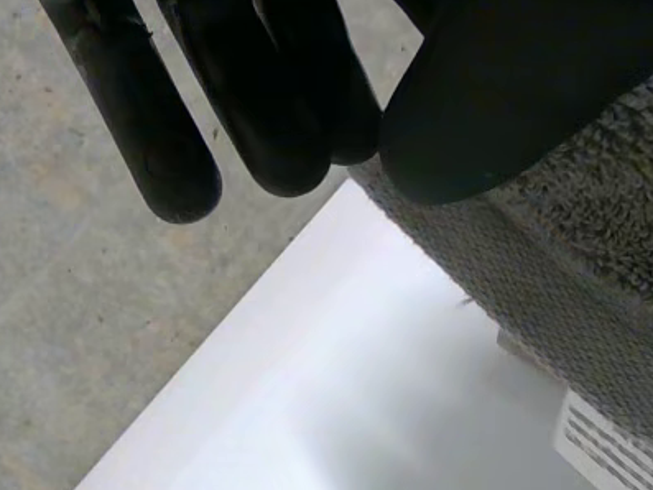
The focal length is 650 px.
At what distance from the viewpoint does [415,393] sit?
0.709 feet

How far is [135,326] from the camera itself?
0.483 m

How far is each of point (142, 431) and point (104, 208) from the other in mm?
157

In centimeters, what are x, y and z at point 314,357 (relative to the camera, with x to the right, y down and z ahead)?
(-0.5, 5.2, 30.2)

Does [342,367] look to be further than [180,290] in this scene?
No

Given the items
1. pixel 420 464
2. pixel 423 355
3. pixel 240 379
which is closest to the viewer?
pixel 420 464

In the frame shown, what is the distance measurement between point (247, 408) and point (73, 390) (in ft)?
0.689

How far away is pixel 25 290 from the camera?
0.459 metres

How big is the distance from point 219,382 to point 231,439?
0.271ft

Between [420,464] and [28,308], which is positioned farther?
[28,308]

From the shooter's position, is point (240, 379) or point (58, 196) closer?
point (240, 379)

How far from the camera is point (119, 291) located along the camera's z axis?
0.477 metres

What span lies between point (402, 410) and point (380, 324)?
62mm

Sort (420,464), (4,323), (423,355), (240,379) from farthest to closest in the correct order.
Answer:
(4,323) → (240,379) → (423,355) → (420,464)

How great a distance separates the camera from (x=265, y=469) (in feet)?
0.849

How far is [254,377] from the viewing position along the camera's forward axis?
34.5cm

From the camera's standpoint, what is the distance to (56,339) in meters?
0.468

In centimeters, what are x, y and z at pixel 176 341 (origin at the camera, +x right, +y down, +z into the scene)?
(-11.0, 7.1, 49.1)

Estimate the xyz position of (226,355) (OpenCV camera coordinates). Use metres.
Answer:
(-0.063, 0.070, 0.419)

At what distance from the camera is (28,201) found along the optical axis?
0.455 m

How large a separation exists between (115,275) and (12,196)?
87 mm

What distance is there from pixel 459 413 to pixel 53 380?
14.32 inches

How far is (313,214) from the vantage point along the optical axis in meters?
0.512
